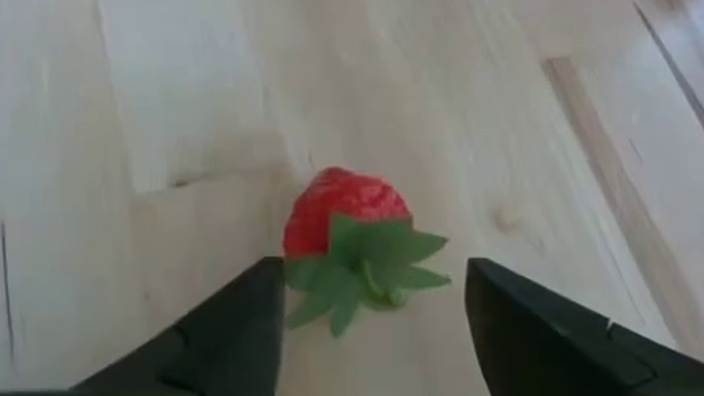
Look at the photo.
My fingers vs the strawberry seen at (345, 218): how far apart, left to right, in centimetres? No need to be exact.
1 cm left.
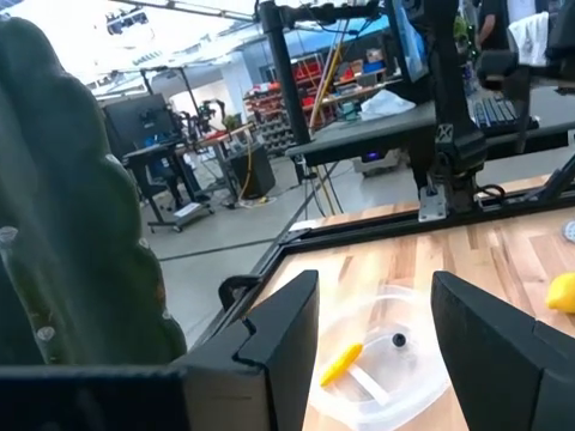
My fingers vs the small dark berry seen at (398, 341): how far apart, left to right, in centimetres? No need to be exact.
6 cm right.
